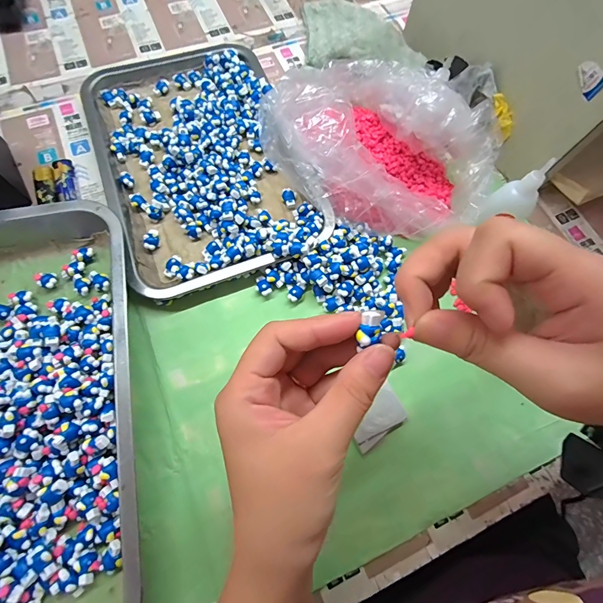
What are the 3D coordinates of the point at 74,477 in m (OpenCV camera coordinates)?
(-0.173, 0.134, 0.249)

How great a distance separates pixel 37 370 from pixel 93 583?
0.543 feet

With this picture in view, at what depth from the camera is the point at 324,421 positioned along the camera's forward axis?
146 mm

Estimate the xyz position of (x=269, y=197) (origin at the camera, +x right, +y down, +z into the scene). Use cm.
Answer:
(-3.5, -11.5, 36.3)

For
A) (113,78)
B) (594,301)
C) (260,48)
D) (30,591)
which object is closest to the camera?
(594,301)

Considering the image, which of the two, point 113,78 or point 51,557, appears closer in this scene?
point 51,557

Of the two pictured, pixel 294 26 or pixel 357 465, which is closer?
pixel 357 465

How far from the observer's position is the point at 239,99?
1.274ft

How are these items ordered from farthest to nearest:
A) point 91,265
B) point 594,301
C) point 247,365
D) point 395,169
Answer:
point 395,169, point 91,265, point 247,365, point 594,301

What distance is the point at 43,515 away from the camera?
240 mm

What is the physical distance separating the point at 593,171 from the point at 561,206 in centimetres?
5.4

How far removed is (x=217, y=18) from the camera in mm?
463

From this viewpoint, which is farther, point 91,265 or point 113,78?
point 113,78

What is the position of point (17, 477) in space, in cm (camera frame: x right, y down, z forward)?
(-20.9, 12.9, 24.1)

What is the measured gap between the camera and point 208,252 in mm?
330

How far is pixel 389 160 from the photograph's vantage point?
35.9cm

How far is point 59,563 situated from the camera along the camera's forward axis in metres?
0.235

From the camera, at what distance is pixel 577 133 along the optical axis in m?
0.309

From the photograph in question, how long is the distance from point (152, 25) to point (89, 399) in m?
0.498

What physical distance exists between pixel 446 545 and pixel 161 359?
0.283 m

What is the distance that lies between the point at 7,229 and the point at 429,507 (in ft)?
1.453

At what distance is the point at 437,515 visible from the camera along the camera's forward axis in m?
0.266

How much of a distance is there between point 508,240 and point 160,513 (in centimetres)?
30.5
